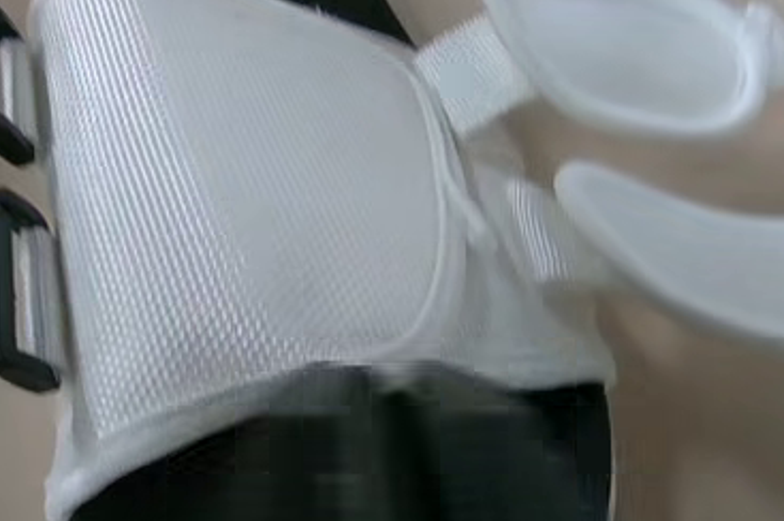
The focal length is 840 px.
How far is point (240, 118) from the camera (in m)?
0.138
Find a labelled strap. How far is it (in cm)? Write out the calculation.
Location: (477, 80)
Edges: (439, 96), (507, 55)
Apparent size = sqrt((507 - 439)**2 + (96 - 55)**2) = 79 px
Actual size ~ 1.5 cm
Distance = focal length * actual size / apparent size = 840 * 1.5 / 79 = 15.9 cm
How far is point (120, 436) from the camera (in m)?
0.105
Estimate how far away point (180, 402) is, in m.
0.105
